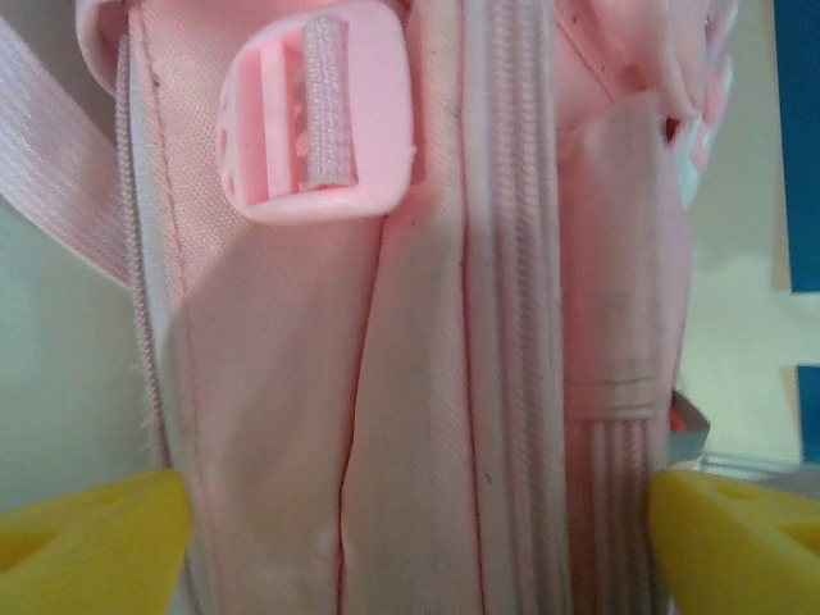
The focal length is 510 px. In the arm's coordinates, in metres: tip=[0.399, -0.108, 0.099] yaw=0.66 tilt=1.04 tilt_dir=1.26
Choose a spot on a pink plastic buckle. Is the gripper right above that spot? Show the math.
Pink plastic buckle: pixel (383, 115)
Spot straight below the gripper: (419, 494)
Error right in the picture ≈ -0.021 m
Error up in the picture ≈ 0.062 m
Picture right, in the arm's axes = (cos(yaw), sin(yaw)) = (cos(0.66), sin(0.66)) = (0.790, 0.613)
Picture up, in the arm's axes = (-sin(yaw), cos(yaw)) = (-0.613, 0.790)
Move = error right · picture right + error up · picture up = -0.021 · (0.790, 0.613) + 0.062 · (-0.613, 0.790) = (-0.055, 0.036) m
New position = tip + move = (0.399, -0.108) + (-0.055, 0.036) = (0.344, -0.072) m
Distance to move = √((-0.055)² + 0.036²) = 0.066 m
Lined up (within 0.02 m)? 0.066 ≥ 0.02, so no
